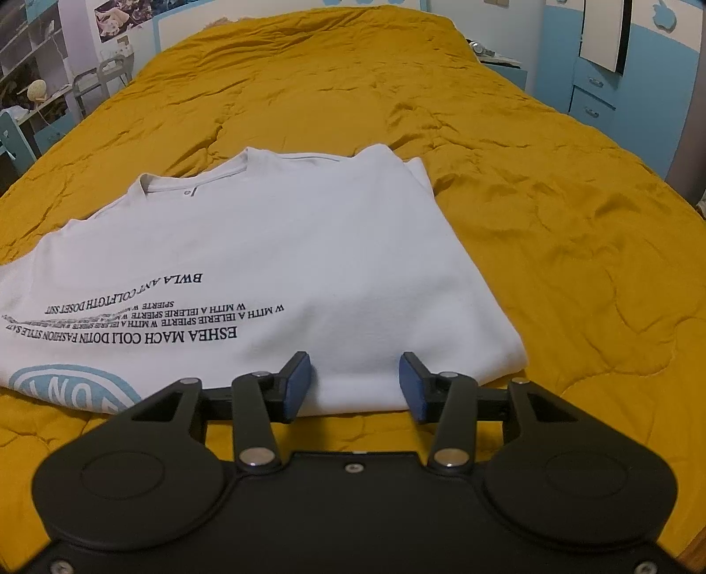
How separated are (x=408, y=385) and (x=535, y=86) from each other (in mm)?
2319

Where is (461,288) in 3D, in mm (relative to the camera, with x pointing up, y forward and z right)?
(-2, 174, 59)

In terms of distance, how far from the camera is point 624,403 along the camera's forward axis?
0.12m

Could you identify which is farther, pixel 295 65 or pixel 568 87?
pixel 568 87

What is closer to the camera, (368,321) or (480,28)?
(368,321)

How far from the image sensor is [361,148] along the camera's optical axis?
0.38 m

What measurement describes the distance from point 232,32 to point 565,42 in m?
1.78

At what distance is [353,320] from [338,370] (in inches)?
1.07

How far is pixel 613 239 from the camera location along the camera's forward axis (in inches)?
8.38

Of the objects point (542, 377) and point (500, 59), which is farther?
point (500, 59)

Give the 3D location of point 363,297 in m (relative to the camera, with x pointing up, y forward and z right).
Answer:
(-0.007, 0.176, 0.005)

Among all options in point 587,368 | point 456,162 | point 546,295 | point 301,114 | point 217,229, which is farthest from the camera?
point 301,114

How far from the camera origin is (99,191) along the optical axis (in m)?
0.40

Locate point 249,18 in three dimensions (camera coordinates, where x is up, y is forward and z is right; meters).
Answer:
(1.408, 1.244, -0.556)

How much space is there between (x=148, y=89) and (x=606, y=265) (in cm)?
151.3

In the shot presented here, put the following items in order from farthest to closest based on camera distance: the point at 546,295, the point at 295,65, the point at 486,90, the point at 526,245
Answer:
the point at 295,65 → the point at 486,90 → the point at 526,245 → the point at 546,295

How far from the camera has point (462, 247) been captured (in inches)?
7.79

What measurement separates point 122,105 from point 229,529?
138.7 centimetres

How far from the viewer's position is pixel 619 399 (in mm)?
122

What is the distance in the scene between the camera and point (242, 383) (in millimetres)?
91

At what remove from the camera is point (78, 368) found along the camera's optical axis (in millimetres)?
155

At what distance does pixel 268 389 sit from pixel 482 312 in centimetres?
11.6

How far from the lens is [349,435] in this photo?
14.0cm
